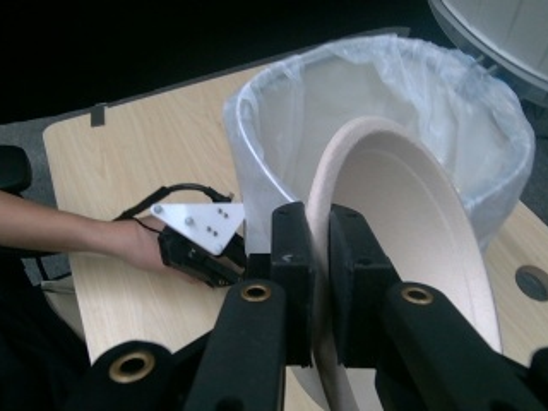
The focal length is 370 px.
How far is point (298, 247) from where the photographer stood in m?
0.082

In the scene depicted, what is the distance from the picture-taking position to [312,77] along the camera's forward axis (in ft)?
1.083

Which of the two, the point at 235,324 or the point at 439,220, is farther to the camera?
the point at 439,220

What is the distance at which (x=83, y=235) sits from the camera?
1.279 feet

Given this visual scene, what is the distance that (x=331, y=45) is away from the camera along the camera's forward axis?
1.059ft

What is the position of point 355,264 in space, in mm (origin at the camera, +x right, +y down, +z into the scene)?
(16, 12, 74)

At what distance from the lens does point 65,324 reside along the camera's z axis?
48.0 centimetres

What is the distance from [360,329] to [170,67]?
1447 millimetres

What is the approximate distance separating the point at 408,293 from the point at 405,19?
6.489ft

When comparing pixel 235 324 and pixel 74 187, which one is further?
pixel 74 187

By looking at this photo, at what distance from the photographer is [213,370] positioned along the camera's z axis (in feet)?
0.170

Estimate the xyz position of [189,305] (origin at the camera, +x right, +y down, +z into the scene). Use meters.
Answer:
(-0.099, 0.118, 0.437)

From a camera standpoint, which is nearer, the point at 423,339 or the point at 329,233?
the point at 423,339

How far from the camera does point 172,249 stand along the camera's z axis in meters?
0.367

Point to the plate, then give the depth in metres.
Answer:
[420,213], 0.208 metres

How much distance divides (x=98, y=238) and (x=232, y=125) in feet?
0.711

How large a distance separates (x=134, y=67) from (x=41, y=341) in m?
1.075

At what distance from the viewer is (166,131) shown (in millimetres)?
601
